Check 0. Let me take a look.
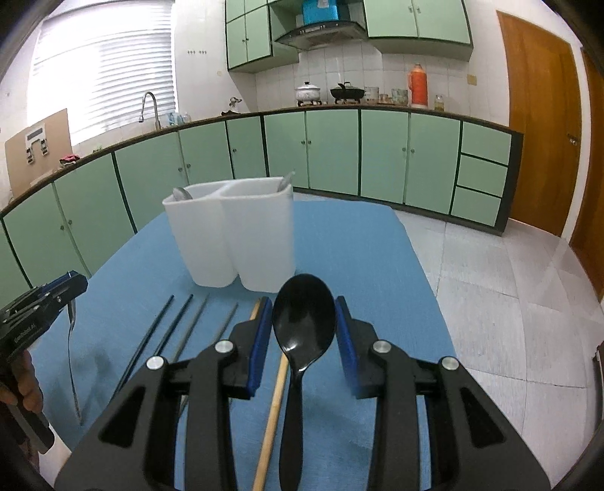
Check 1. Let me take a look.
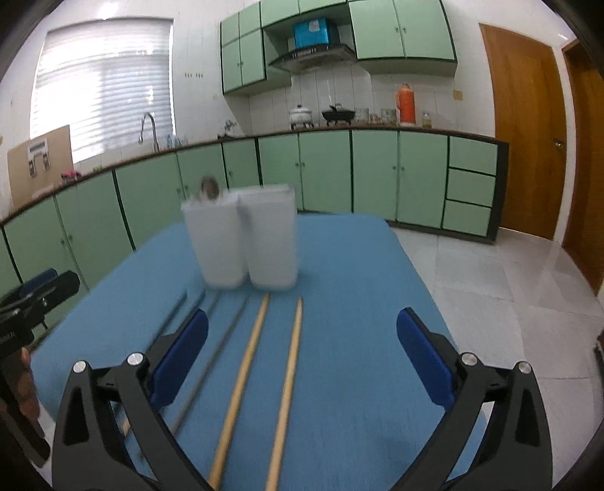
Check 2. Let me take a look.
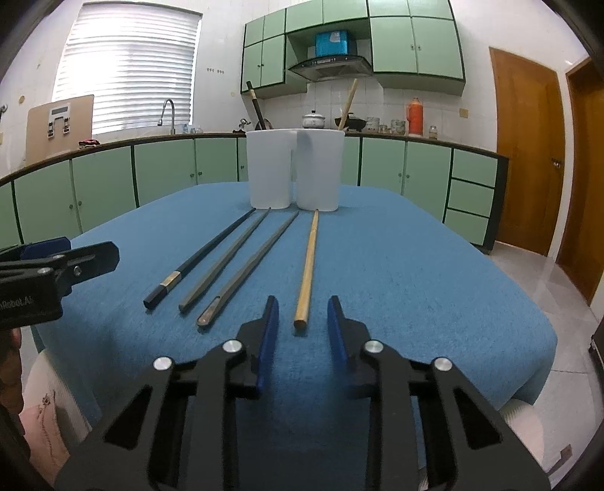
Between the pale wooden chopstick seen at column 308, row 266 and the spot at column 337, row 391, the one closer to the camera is the spot at column 337, row 391.
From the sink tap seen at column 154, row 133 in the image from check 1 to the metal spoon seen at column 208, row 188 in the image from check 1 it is 1860 millimeters.
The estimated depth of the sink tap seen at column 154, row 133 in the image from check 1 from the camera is 1496 millimeters.
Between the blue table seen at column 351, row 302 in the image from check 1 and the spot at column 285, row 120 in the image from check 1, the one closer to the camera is the blue table seen at column 351, row 302 in the image from check 1.
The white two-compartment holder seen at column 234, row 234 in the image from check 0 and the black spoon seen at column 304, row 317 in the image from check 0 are 155 millimeters apart.
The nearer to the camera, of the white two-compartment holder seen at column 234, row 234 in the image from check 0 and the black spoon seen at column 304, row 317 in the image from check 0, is the black spoon.
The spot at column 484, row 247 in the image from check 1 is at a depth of 1321 millimeters.
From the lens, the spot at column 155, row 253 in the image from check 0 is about 371 millimeters away.
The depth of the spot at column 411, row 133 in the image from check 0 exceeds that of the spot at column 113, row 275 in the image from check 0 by 995 millimeters.
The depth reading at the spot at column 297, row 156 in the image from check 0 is 1921 millimeters.
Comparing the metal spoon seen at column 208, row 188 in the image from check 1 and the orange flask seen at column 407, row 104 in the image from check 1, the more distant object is the orange flask.
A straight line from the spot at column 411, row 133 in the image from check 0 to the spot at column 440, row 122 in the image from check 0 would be 232 millimeters long.
